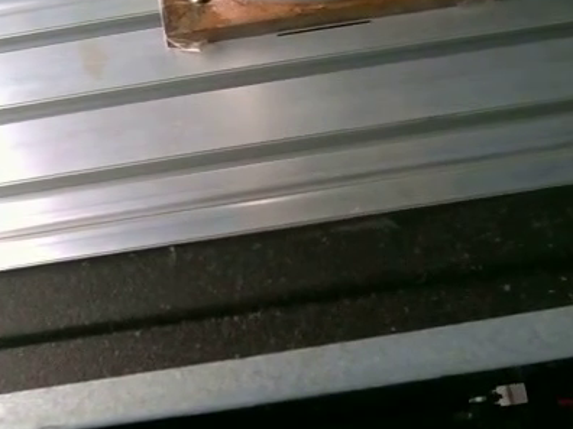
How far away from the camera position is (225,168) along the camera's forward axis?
0.839 feet

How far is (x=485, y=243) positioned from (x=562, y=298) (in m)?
0.010

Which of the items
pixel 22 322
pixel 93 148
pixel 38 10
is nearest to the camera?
pixel 22 322

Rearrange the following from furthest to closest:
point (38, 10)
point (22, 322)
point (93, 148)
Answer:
point (38, 10) → point (93, 148) → point (22, 322)

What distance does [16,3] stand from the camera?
0.935 feet

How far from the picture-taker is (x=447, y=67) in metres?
0.274

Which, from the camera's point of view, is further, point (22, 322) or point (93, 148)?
point (93, 148)

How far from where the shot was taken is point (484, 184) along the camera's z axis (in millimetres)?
257

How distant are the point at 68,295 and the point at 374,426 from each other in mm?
159

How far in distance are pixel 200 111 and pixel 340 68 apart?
2.67 inches

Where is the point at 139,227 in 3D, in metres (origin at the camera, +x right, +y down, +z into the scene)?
(-0.064, 0.006, 0.246)

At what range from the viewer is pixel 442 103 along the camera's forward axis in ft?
0.879

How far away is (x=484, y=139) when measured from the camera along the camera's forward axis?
10.36 inches

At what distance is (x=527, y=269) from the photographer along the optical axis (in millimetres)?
64

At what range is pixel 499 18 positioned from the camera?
11.17 inches

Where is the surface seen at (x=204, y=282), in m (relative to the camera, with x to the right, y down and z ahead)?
(-0.009, 0.007, 0.061)

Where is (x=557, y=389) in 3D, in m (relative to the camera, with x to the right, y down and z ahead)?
(0.092, 0.060, 0.198)

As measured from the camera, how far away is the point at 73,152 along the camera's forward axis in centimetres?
25.6

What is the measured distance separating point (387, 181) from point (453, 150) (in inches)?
1.30

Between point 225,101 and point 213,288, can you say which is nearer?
point 213,288

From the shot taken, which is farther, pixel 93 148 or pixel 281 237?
pixel 93 148

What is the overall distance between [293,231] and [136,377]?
0.023 metres
